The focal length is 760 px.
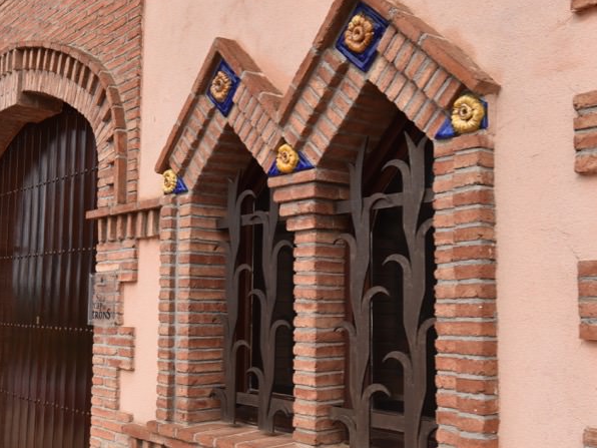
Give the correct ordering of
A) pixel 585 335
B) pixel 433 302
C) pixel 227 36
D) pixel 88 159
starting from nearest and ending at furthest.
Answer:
pixel 585 335 < pixel 433 302 < pixel 227 36 < pixel 88 159

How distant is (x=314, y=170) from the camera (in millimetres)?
3693

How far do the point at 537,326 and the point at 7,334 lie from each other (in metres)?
6.09

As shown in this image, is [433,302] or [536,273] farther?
[433,302]

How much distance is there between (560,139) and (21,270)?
5.88m

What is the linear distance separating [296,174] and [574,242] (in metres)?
1.48

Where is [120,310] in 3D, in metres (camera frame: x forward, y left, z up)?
(5.08, 1.21, -0.58)

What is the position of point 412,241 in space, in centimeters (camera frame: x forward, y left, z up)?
(335, -49, -8)

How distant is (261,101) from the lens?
396 cm

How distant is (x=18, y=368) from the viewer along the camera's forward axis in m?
7.26

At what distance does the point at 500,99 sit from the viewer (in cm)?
296

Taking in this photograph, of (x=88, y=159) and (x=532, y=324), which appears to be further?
(x=88, y=159)

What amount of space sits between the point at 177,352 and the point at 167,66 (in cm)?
183

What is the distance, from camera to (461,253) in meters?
2.95

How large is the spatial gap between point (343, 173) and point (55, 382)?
4.04 m

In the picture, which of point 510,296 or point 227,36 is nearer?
point 510,296

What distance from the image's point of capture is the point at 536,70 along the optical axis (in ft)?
9.35

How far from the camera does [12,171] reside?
761 centimetres

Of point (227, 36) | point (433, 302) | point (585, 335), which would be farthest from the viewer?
point (227, 36)

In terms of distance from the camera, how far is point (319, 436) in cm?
366

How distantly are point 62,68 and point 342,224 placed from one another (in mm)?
3275

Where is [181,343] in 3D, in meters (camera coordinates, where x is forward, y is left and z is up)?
(4.47, 0.70, -0.71)

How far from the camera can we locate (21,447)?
23.1 ft
